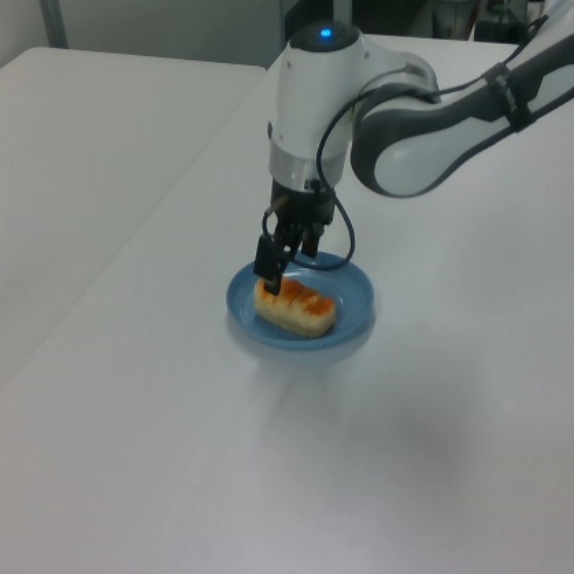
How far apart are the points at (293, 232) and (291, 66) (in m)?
0.22
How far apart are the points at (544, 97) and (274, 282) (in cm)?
39.8
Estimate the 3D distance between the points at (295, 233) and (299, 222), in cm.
3.0
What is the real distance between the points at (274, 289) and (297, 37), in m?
0.33
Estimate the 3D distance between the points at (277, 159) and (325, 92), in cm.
11.0
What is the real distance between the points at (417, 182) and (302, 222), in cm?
19.5
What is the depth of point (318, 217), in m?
0.98
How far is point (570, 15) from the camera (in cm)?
76.5
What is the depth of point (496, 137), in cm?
80.5
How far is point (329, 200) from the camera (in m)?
0.98
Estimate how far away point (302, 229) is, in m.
1.01
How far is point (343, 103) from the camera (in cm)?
87.1
